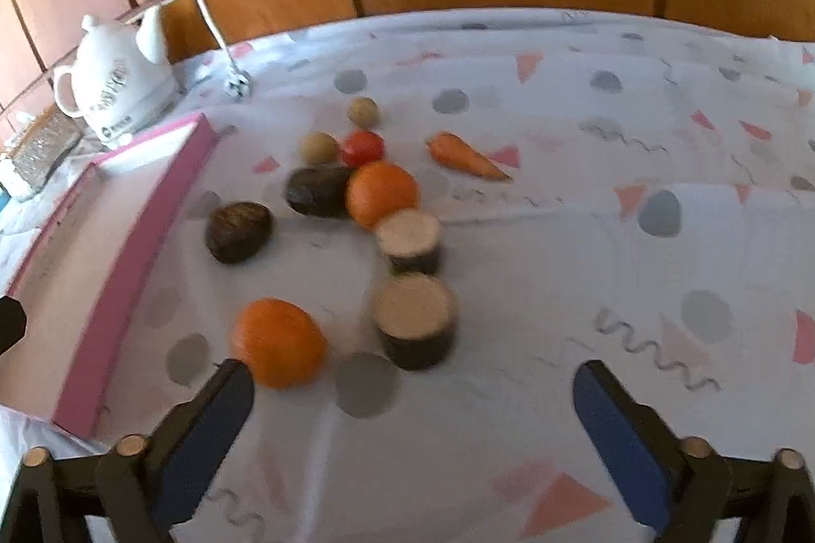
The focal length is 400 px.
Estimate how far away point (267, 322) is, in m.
0.16
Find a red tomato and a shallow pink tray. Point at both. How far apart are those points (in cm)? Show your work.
Red tomato: pixel (361, 148), depth ≈ 25.8 cm
Shallow pink tray: pixel (79, 282), depth ≈ 24.2 cm
Difference in the image plane ≈ 26.1 cm
Depth difference = 25.8 - 24.2 = 1.6 cm
Total distance = √(difference in the image plane² + depth difference²) = √(26.1² + 1.6²) = 26.1 cm
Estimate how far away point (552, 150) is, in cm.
25.5
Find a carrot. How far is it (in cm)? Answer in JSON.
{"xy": [447, 148], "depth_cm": 25.2}
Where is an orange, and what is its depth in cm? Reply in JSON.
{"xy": [276, 337], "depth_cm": 15.2}
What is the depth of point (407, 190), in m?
0.21
